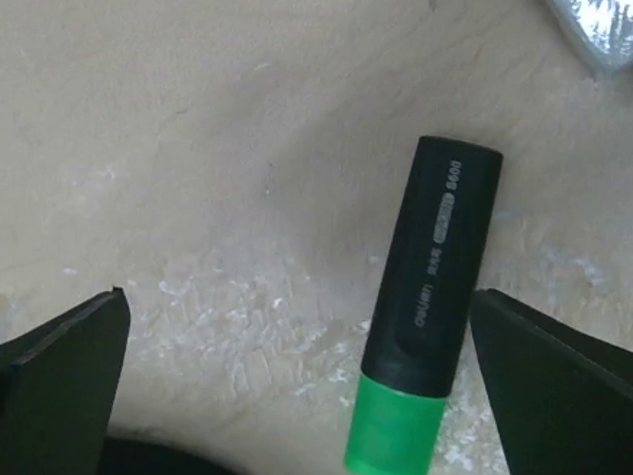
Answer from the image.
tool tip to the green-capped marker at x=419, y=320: 48 mm
